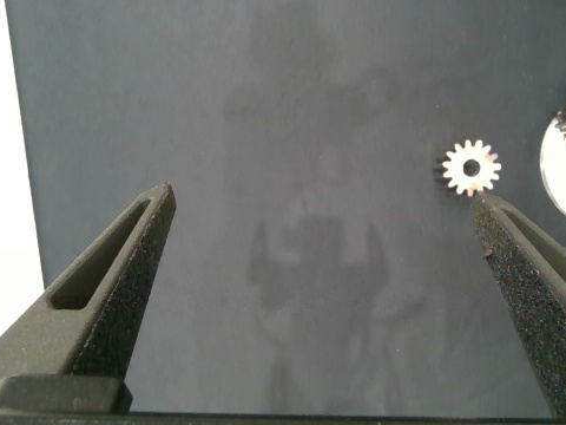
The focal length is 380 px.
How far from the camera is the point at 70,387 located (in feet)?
0.209

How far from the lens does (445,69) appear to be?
0.366 metres

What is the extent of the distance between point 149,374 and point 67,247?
15.8 cm

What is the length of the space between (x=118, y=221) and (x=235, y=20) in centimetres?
34.1

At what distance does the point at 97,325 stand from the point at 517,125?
402 mm

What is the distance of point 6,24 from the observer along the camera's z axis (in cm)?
40.3

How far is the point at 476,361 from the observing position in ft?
1.215

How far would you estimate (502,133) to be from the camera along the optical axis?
36.2 centimetres

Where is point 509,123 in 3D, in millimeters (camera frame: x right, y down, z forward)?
(219, -86, 362)

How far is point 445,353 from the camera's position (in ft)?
1.224

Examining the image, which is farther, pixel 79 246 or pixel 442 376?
pixel 79 246

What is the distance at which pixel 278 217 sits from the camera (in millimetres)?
384

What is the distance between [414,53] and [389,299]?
0.242 metres

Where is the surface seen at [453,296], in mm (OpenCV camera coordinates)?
(167, 83, 371)

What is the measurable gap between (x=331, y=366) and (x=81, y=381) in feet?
1.157

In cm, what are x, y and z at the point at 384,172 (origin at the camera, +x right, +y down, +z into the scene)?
(10.0, -3.9, 37.4)

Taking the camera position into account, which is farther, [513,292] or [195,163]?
[195,163]

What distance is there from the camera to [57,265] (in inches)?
15.92

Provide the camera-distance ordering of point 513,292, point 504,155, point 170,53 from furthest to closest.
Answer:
1. point 170,53
2. point 504,155
3. point 513,292

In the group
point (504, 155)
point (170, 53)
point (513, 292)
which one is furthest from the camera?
point (170, 53)

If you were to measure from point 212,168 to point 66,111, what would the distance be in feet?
0.543

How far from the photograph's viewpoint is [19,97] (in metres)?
0.403

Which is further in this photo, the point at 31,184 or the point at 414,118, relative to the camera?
the point at 31,184
